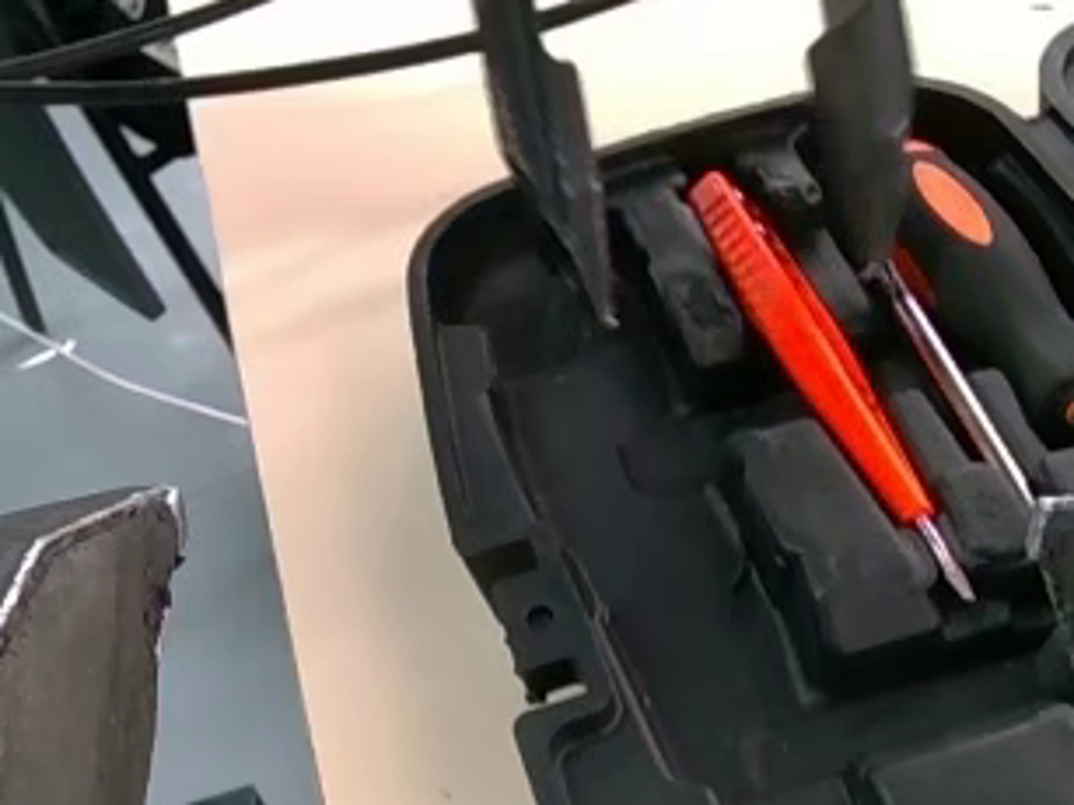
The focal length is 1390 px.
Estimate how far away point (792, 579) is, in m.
0.242
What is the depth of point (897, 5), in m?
0.265
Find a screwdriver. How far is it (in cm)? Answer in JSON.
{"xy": [967, 246], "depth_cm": 28.2}
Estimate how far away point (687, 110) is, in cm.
37.4
